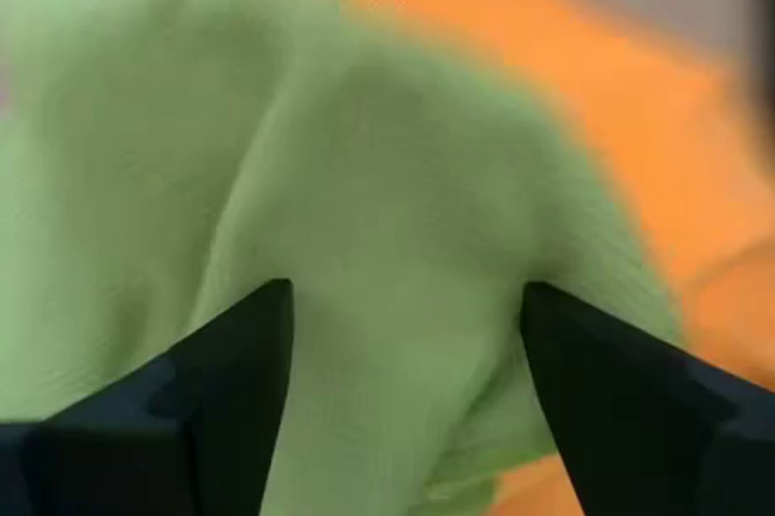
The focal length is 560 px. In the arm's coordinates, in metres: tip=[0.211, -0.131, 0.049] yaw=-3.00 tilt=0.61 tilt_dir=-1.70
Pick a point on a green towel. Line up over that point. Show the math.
Green towel: pixel (90, 220)
Where the gripper would land: (412, 307)
Gap right in the picture ≈ -0.075 m
Gap up in the picture ≈ 0.023 m
Picture right, in the arm's axes = (cos(yaw), sin(yaw)) = (cos(-3.00), sin(-3.00)) = (-0.990, -0.141)
Picture up, in the arm's axes = (-sin(yaw), cos(yaw)) = (0.141, -0.990)
Move = gap right × picture right + gap up × picture up = -0.075 × (-0.990, -0.141) + 0.023 × (0.141, -0.990) = (0.077, -0.012) m
Target = tip + move = (0.211, -0.131) + (0.077, -0.012) = (0.288, -0.143) m
Distance to move = √(0.077² + (-0.012)²) = 0.078 m
Lined up to begin with (within 0.02 m)? 0.078 ≥ 0.02, so no
